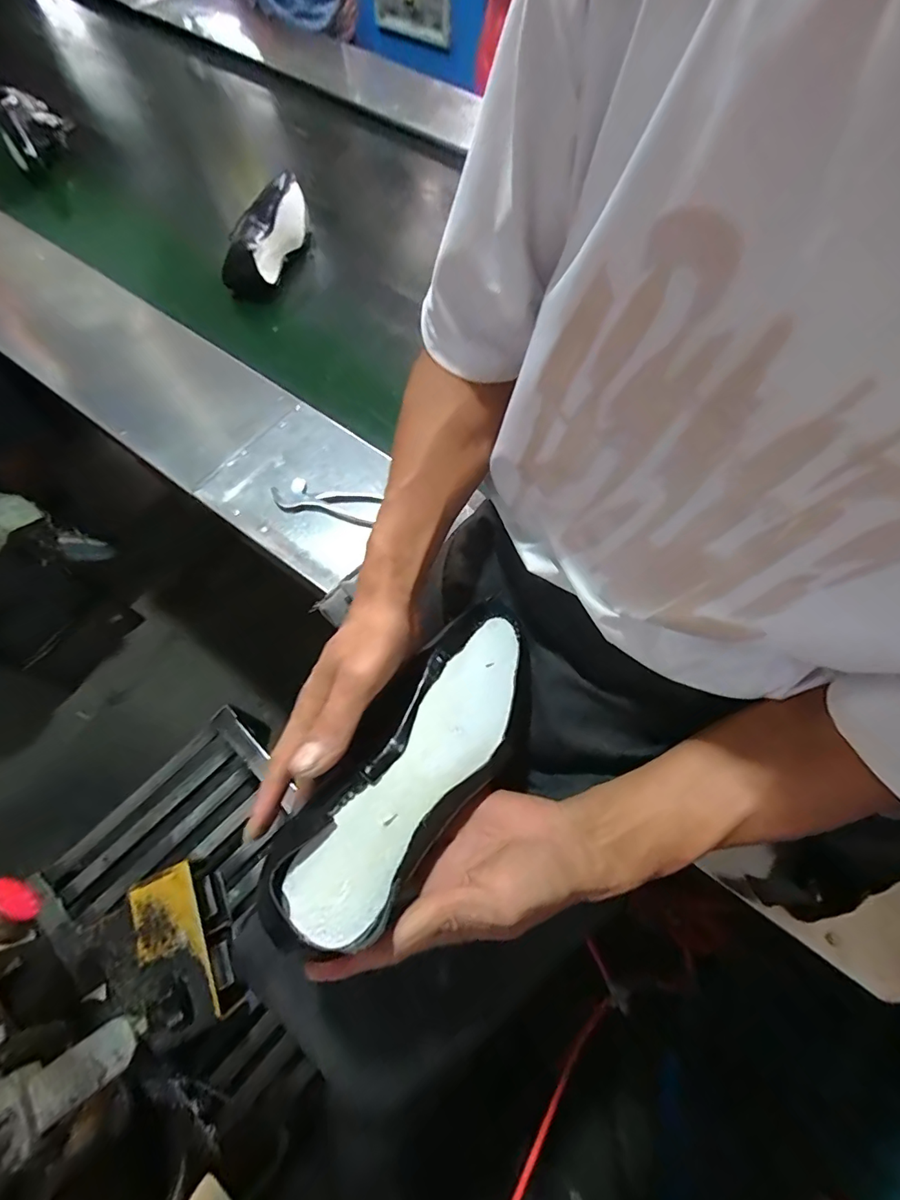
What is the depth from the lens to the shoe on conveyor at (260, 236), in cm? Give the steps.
Edges: (301, 187), (226, 288)
Actual span across the line of sight ~ 23.0 cm
Span in the image = sqrt((301 - 226)**2 + (288 - 187)**2) = 126 px
Focal length ~ 490 px
Depth = focal length * actual span / span in the image = 490 * 23.0 / 126 = 89.4 cm
